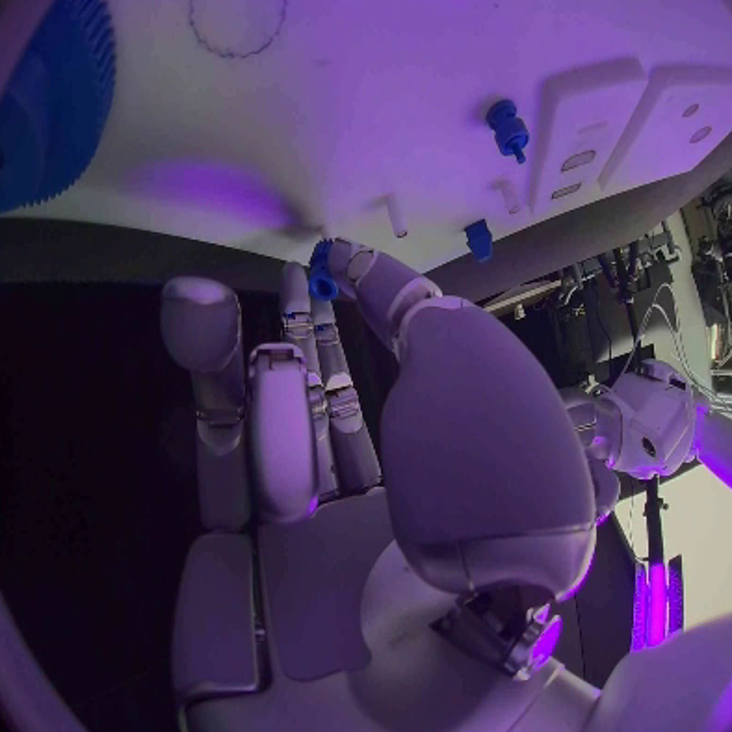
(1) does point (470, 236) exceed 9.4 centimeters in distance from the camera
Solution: Yes
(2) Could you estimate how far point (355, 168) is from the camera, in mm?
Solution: 100 millimeters
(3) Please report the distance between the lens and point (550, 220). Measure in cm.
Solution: 19.9 centimeters
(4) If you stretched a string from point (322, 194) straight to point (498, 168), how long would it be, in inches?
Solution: 4.1 inches
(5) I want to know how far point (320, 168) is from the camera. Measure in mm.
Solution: 94 millimeters
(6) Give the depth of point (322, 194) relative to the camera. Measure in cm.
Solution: 11.0 centimeters
